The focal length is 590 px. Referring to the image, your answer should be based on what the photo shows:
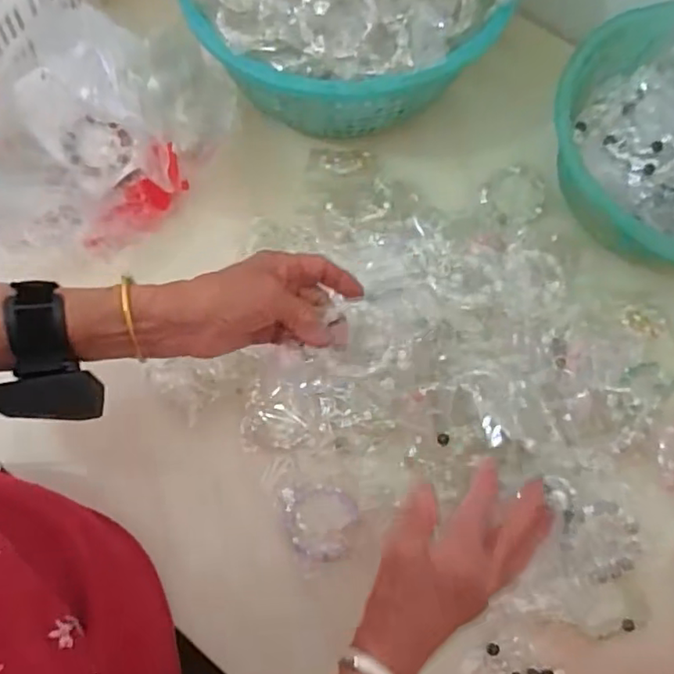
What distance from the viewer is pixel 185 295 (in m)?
0.39

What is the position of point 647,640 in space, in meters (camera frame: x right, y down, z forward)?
(0.239, 0.237, 0.445)

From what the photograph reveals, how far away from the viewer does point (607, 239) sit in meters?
0.58

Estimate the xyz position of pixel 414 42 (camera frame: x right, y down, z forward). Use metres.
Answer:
(0.061, -0.239, 0.524)

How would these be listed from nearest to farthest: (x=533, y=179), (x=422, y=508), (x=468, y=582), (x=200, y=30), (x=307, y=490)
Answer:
(x=468, y=582) → (x=422, y=508) → (x=307, y=490) → (x=200, y=30) → (x=533, y=179)

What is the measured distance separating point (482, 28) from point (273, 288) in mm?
316

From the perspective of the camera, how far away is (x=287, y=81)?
0.51 meters

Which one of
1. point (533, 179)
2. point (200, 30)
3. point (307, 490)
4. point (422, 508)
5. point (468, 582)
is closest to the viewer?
point (468, 582)

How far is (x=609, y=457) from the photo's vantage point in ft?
1.60

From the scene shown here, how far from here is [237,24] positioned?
0.53m

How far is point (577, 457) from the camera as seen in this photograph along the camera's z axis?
47.3 centimetres

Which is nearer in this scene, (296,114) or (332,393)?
(332,393)

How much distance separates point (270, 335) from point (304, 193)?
0.588 feet

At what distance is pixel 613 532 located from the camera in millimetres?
462

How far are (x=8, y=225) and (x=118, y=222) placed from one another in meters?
0.09

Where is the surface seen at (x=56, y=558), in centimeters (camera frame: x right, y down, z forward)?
(-16.6, 13.2, 32.4)

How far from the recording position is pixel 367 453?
497 mm

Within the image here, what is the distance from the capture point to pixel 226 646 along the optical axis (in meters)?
0.43

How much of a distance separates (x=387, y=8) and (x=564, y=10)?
0.31 metres

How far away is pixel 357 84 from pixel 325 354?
0.23 metres

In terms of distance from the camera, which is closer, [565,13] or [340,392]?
[340,392]

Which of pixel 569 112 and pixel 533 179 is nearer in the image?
pixel 569 112

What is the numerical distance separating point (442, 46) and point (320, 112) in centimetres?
11.5
